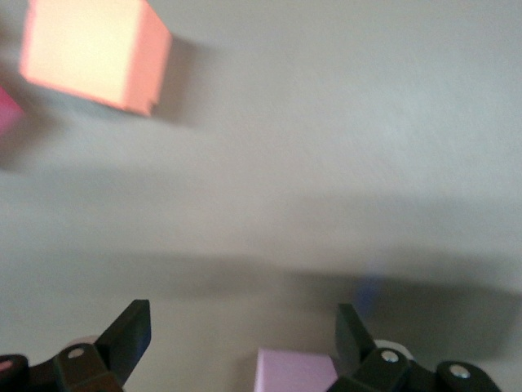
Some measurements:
Q1. Is the orange block at [100, 51] in the direction the gripper goes when it moves left in the camera image?
[1] yes
[2] no
A1. [1]

Q2. Spin the picture a full turn in its own plane. Which side of the orange block at [100, 51] is the pink block at [283, 371] on then, right or left?
[1] left
[2] right
A2. [2]

